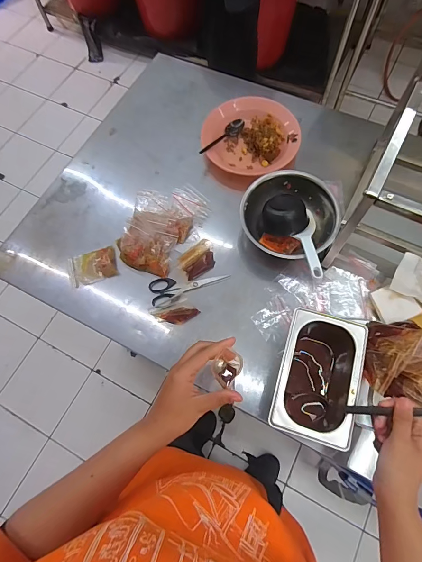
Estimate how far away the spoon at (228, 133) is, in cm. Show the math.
Edges: (202, 154), (239, 118)
True size across the line of sight ≈ 11.3 cm
Size in the image = √((239 − 202)² + (154 − 118)²) = 52 px
Focal length ≈ 330 px
Distance = focal length × true size / size in the image = 330 × 11.3 / 52 = 71.7 cm
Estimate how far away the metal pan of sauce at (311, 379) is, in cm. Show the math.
Edges: (336, 318), (306, 440)
True size across the line of sight ≈ 19.5 cm
Size in the image = √((336 − 306)² + (440 − 318)²) = 126 px
Distance = focal length × true size / size in the image = 330 × 19.5 / 126 = 51.1 cm
